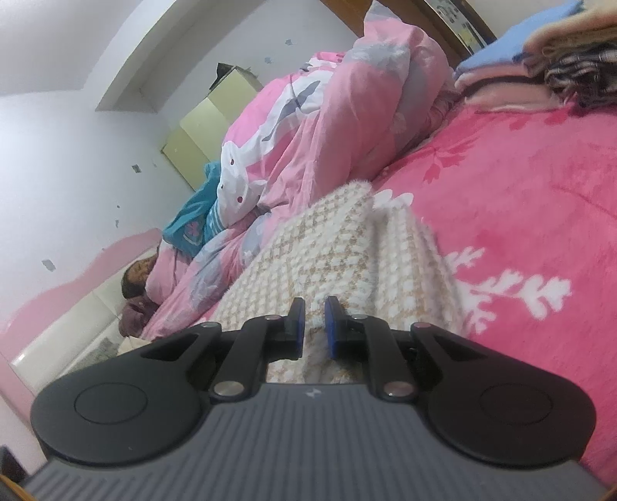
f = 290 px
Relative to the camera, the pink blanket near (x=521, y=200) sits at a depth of 0.195 meters.
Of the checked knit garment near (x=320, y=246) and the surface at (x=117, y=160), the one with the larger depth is the surface at (x=117, y=160).
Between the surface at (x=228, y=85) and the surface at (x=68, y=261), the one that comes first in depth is the surface at (x=68, y=261).
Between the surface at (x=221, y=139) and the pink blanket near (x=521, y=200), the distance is 2.453 meters.
